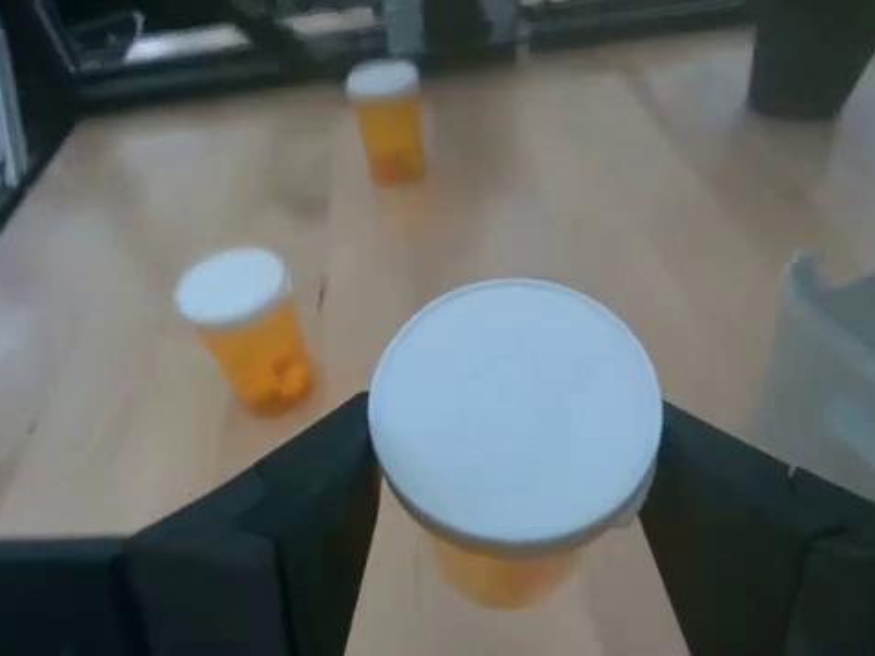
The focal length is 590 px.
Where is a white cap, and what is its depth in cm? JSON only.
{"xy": [513, 410], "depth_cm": 9.3}
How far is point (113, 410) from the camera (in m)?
0.283
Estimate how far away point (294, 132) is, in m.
0.466
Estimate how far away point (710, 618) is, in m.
0.078
